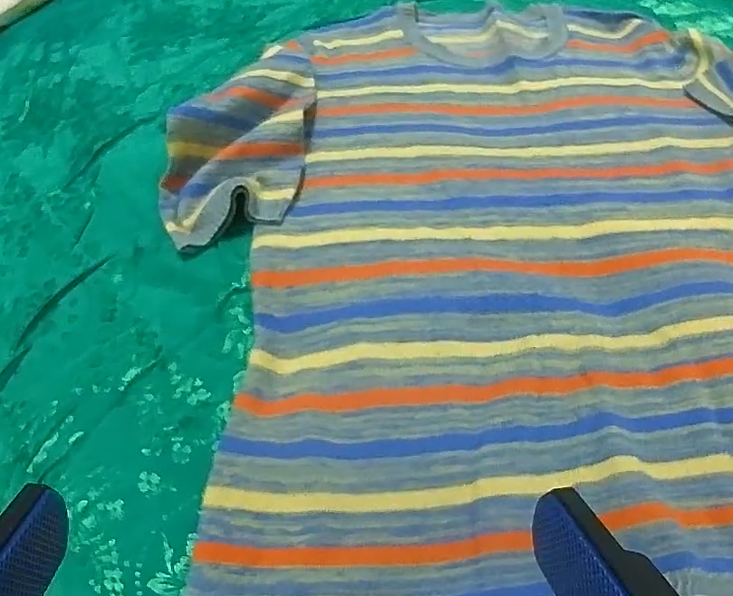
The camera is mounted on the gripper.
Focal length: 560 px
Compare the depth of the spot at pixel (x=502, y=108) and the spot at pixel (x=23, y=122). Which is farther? the spot at pixel (x=23, y=122)
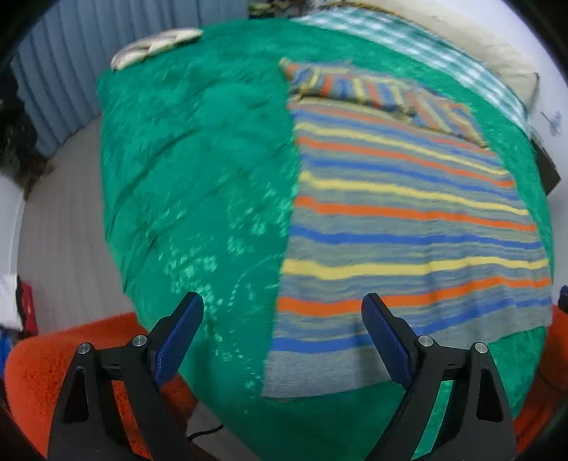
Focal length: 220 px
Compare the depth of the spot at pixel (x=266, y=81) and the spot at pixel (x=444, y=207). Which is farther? the spot at pixel (x=266, y=81)
